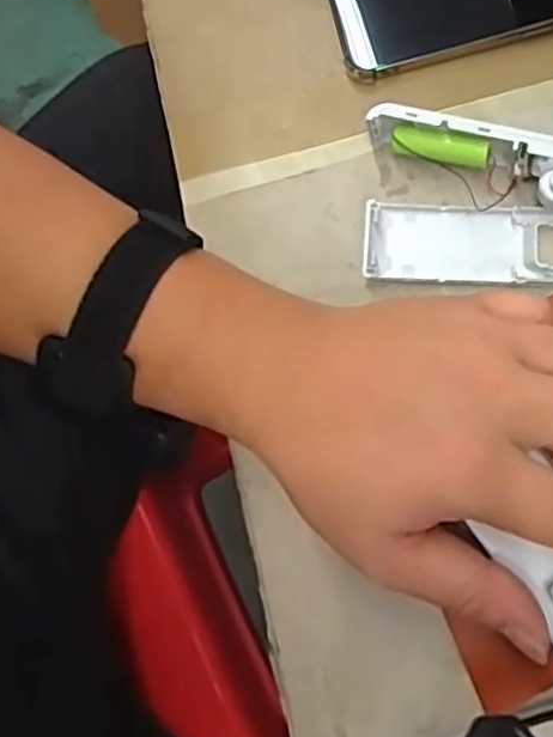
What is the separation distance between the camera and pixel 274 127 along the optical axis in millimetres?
380

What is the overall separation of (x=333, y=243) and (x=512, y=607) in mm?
180

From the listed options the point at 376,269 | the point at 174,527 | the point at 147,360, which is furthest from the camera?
the point at 174,527

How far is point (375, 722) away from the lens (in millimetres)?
347

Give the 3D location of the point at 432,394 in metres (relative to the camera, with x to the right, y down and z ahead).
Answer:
(0.056, 0.008, 0.265)

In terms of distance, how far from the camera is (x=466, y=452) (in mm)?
258

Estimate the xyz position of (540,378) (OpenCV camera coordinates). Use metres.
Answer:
(0.096, 0.004, 0.265)

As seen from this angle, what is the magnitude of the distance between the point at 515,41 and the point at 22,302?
0.270m

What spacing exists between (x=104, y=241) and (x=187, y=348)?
0.162 ft

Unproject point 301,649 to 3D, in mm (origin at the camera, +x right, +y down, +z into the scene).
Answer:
(15, 112, 356)

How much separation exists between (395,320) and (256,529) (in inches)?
4.68

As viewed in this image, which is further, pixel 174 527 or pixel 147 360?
pixel 174 527

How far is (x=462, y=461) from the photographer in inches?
10.15

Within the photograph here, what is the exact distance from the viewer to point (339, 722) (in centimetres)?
35.0

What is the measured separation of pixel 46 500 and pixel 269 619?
0.539 ft

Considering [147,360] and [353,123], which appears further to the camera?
[353,123]

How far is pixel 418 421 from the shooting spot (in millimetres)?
263

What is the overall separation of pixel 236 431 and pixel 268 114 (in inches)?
7.16

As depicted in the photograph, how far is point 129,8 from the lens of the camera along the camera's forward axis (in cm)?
83.6

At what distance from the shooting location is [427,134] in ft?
1.100

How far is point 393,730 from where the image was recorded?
345 millimetres

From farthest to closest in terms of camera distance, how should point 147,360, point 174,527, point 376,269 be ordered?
1. point 174,527
2. point 376,269
3. point 147,360
